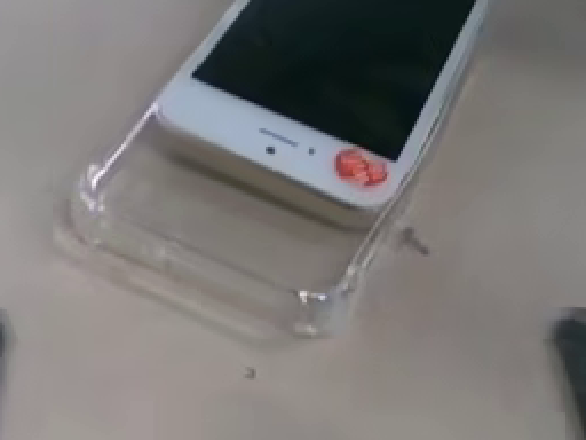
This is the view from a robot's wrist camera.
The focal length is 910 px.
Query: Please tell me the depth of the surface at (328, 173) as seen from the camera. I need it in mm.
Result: 172 mm
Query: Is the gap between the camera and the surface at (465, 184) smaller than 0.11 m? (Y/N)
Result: N
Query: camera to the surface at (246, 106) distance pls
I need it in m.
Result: 0.182 m
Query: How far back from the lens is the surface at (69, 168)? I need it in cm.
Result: 17.3 cm
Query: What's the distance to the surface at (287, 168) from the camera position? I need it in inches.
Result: 6.7 in
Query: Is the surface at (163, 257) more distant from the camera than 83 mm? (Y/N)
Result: Y
